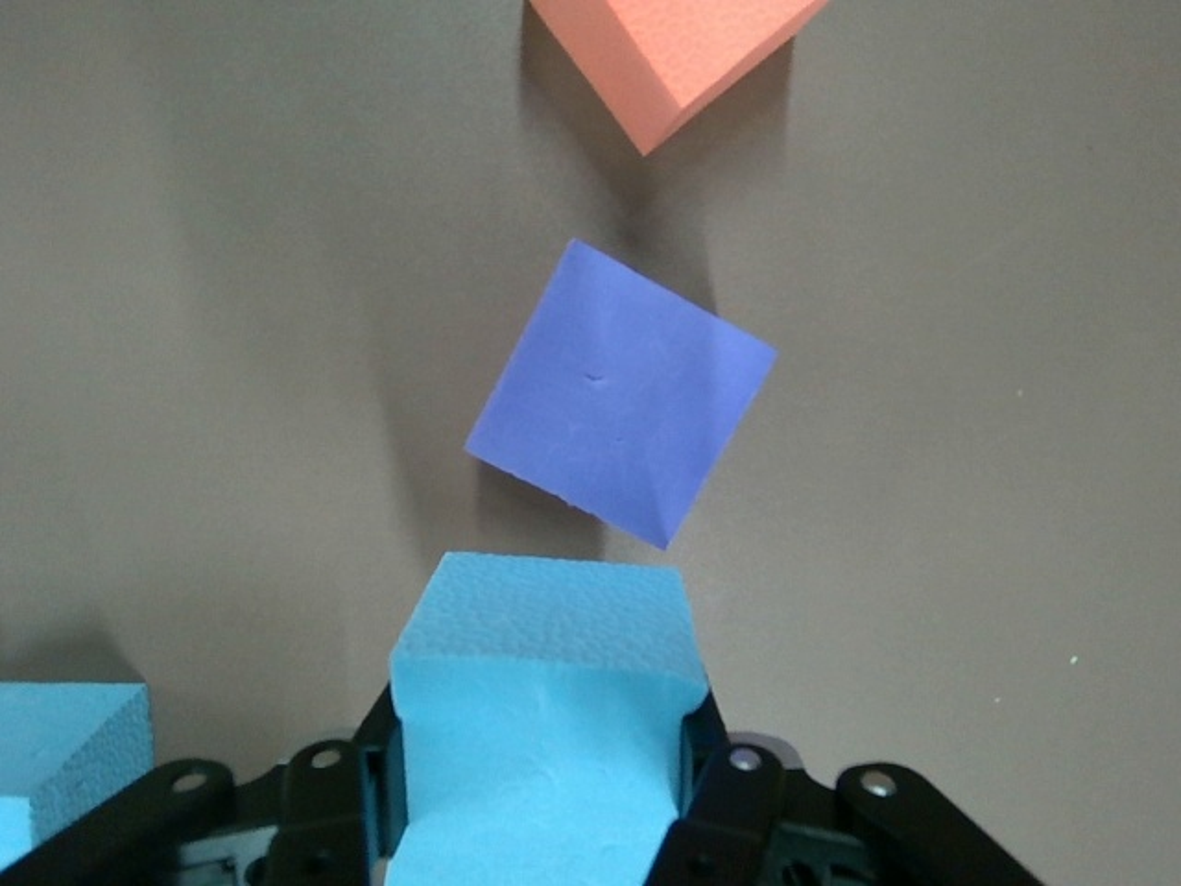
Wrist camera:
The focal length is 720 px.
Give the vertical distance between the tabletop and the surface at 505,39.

0 cm

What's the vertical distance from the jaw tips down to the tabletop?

9 cm

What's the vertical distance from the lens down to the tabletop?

24 cm

